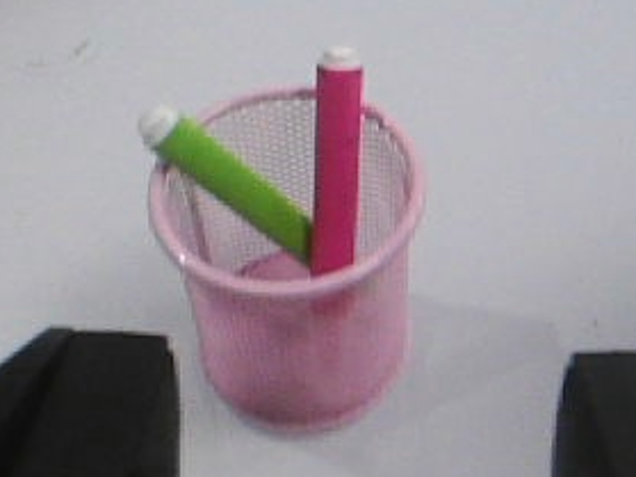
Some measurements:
### Straight-line distance, the point at (x=124, y=7) to the point at (x=74, y=345) in centimetres?
roughly 47.1cm

### How much farther away does the point at (x=124, y=7) sit than the point at (x=256, y=99) in centimetres?
The point at (x=124, y=7) is 17.7cm farther back.

### Of the point at (x=242, y=386) and the point at (x=74, y=345), which one is farther from the camera?
The point at (x=242, y=386) is deeper.

### How far is the point at (x=486, y=49) from where the picture was taken in centimetres?
The point at (x=486, y=49) sits about 53.0cm away.

### For this image, determine the depth of the point at (x=290, y=373). I need it in centimetres.
It's roughly 38.4cm from the lens.

### Tell me how far into the scene the point at (x=172, y=240) sits, measured from the camera. I need it in centimetres.
Approximately 34.6cm.

